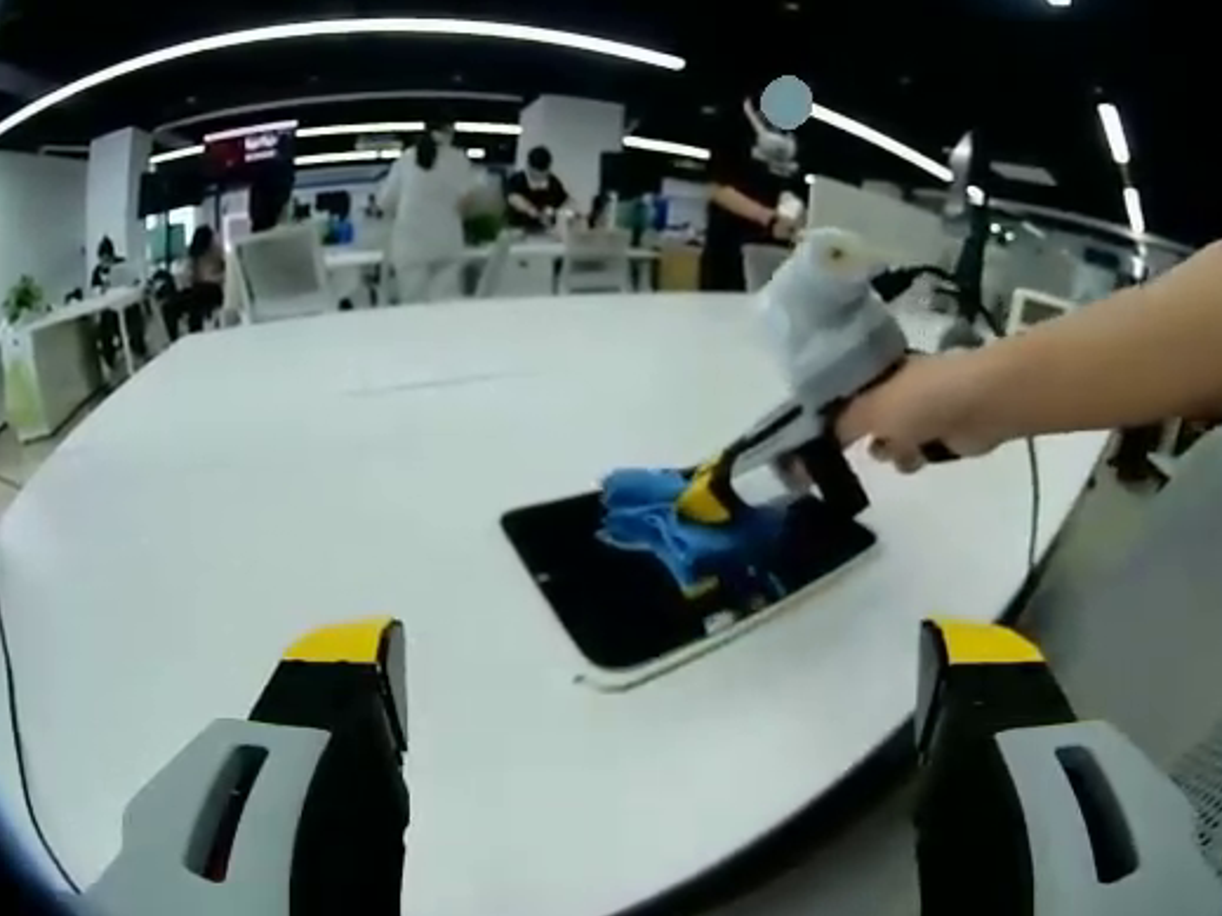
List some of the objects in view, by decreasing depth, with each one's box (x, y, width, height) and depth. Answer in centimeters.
1. white mesh chair: [558, 231, 73, 63], 346.5 cm
2. white mesh chair: [742, 245, 49, 47], 166.7 cm
3. white mesh chair: [233, 226, 101, 97], 162.9 cm
4. blue cloth: [598, 469, 186, 127], 32.7 cm

